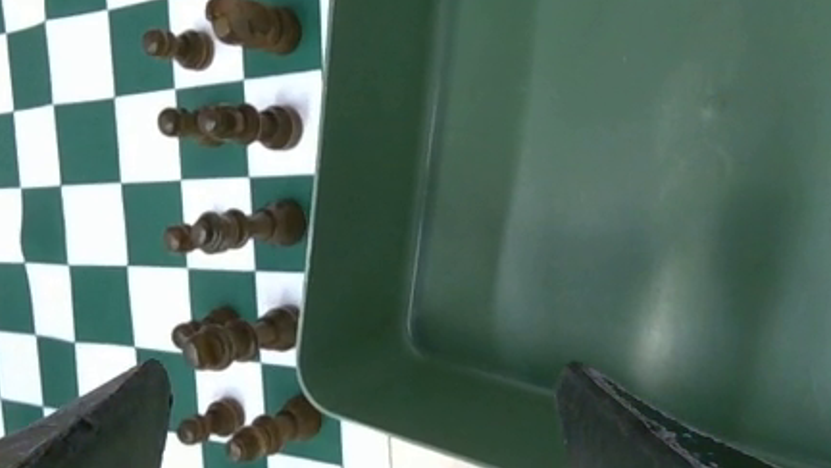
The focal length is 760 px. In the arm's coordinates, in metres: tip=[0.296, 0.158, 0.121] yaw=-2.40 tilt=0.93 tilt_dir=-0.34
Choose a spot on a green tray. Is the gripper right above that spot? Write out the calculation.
Green tray: pixel (662, 116)
Going straight down, the gripper lands at: (543, 317)
Gap right in the image ≈ 0.034 m
Gap up in the image ≈ 0.061 m
Image right, in the arm's axes = (cos(yaw), sin(yaw)) = (cos(-2.40), sin(-2.40)) = (-0.737, -0.675)
Image up, in the arm's axes = (-sin(yaw), cos(yaw)) = (0.675, -0.737)
Move = gap right × image right + gap up × image up = 0.034 × (-0.737, -0.675) + 0.061 × (0.675, -0.737) = (0.016, -0.068) m
Target = tip + move = (0.296, 0.158) + (0.016, -0.068) = (0.312, 0.090) m
Distance to move = √(0.016² + (-0.068)²) = 0.070 m
Lined up (within 0.02 m)? 0.070 ≥ 0.02, so no
